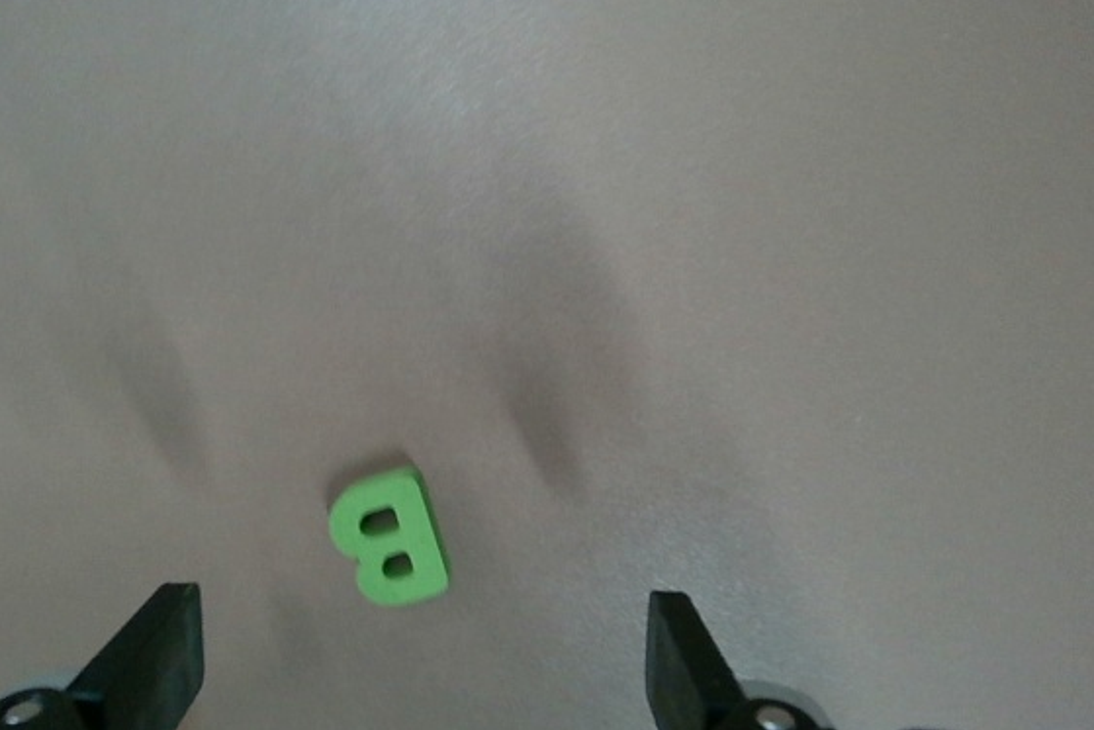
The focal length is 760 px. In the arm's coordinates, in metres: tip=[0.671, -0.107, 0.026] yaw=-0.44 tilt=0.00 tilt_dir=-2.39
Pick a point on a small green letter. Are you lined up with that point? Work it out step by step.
Small green letter: at (382, 527)
Going straight down, the gripper lands at: (432, 580)
Error right in the image ≈ -0.013 m
Error up in the image ≈ 0.013 m
Image right, in the arm's axes = (cos(yaw), sin(yaw)) = (cos(-0.44), sin(-0.44)) = (0.905, -0.426)
Image up, in the arm's axes = (-sin(yaw), cos(yaw)) = (0.426, 0.905)
Move = error right * image right + error up * image up = -0.013 * (0.905, -0.426) + 0.013 * (0.426, 0.905) = (-0.006, 0.017) m
New position = tip + move = (0.671, -0.107) + (-0.006, 0.017) = (0.665, -0.090) m
Distance to move = sqrt((-0.006)^2 + 0.017^2) = 0.018 m
Lined up (within 0.02 m)? 0.018 < 0.02, so yes
